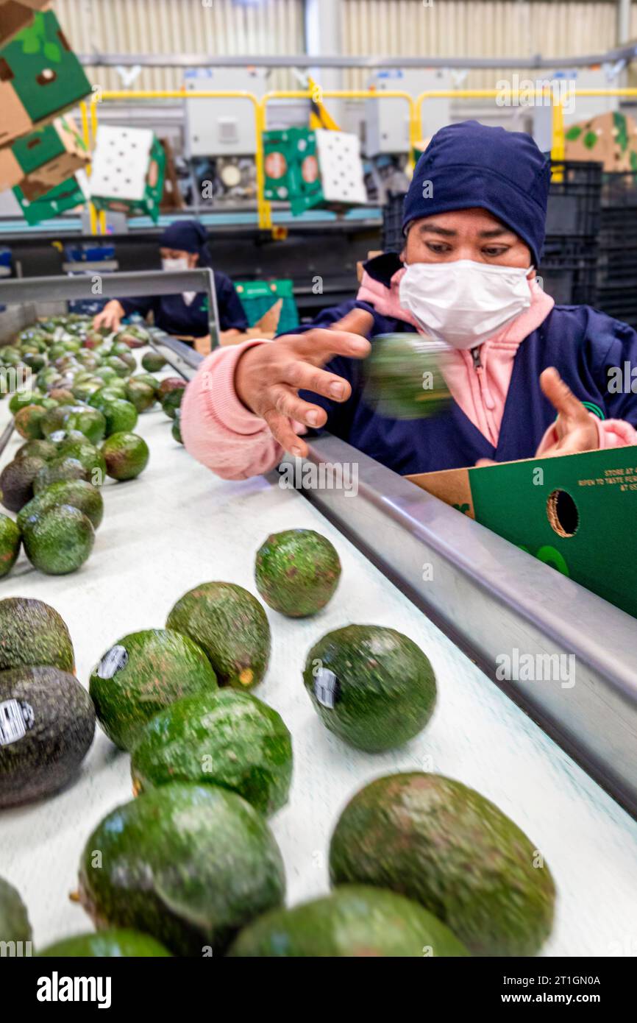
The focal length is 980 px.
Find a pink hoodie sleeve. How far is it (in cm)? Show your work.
Location: (226, 420)
Opposite edges: (207, 357), (244, 479)
Span in the image = √((244 - 207)² + (479 - 357)²) = 127 px
Physical span ≈ 13.3 cm
Distance from the camera = focal length · physical span / span in the image = 980 · 13.3 / 127 = 102.6 cm
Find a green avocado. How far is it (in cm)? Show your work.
Location: (350, 928)
Opposite edges: (239, 934), (448, 928)
Span in the image = √((448 - 239)² + (934 - 928)²) = 209 px
Physical span ≈ 10.0 cm
Distance from the camera = focal length · physical span / span in the image = 980 · 10.0 / 209 = 46.9 cm
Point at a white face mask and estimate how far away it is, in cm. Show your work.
Location: (464, 299)
Opposite edges: (400, 299), (529, 299)
Span in the image = 529 - 400 = 129 px
Physical span ≈ 14.4 cm
Distance from the camera = focal length · physical span / span in the image = 980 · 14.4 / 129 = 109.4 cm
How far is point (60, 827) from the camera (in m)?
0.580
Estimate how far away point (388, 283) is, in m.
1.210
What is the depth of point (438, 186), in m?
1.041
